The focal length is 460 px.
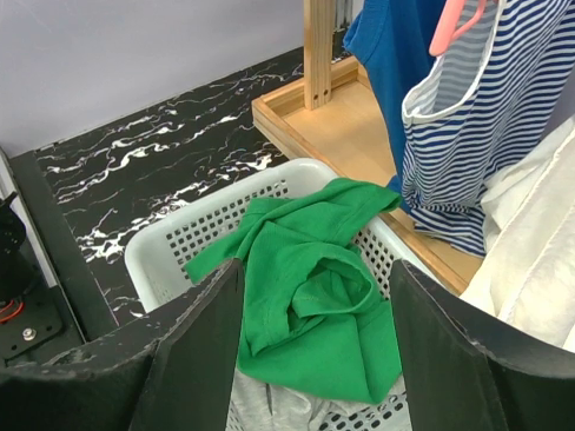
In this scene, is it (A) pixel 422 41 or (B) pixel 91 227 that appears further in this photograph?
(B) pixel 91 227

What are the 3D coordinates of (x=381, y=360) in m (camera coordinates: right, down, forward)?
(0.097, 0.150, 0.472)

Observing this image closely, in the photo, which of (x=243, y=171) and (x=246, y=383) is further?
(x=243, y=171)

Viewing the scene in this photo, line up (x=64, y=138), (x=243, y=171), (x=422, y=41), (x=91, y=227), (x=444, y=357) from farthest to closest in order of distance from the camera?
1. (x=64, y=138)
2. (x=243, y=171)
3. (x=91, y=227)
4. (x=422, y=41)
5. (x=444, y=357)

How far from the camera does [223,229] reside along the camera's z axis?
1.878ft

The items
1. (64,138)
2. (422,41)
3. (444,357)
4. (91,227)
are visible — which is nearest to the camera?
(444,357)

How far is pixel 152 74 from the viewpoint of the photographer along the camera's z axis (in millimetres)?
868

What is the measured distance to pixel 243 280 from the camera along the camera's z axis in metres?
0.16

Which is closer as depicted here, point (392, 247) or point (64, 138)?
point (392, 247)

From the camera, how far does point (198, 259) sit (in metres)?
0.55

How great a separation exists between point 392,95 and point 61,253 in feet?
1.60

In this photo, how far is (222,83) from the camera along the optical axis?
0.87m

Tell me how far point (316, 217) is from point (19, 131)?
585mm

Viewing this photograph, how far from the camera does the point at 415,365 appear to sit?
0.11 meters

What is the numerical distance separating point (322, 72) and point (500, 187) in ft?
1.16

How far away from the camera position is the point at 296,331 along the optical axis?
1.534 feet

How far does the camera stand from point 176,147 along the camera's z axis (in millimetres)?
769

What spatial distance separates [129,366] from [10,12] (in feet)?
2.58

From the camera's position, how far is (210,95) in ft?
2.79

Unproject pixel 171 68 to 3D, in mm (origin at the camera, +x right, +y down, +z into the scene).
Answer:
(-218, -277, 879)

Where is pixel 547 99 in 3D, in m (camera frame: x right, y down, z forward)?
(0.261, -0.117, 0.443)

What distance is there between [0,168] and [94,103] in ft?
0.63

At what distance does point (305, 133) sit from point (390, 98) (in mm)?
319
